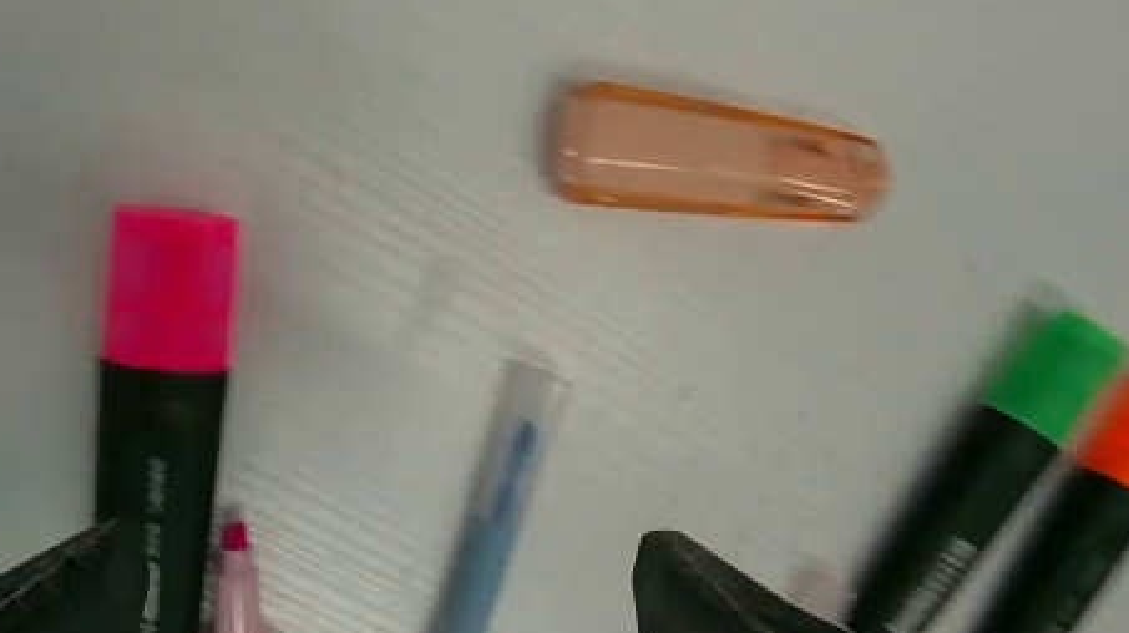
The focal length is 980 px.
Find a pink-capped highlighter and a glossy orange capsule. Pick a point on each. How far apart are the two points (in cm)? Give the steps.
Pink-capped highlighter: pixel (165, 432), depth ≈ 20.8 cm
Glossy orange capsule: pixel (714, 150), depth ≈ 22.5 cm
Difference across the image ≈ 13.8 cm
Depth difference = 22.5 − 20.8 = 1.7 cm
Total distance = √(difference across the image² + depth difference²) = √(13.8² + 1.7²) = 13.9 cm
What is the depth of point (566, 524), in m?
0.255
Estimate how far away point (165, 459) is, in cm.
21.0
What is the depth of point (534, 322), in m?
0.238
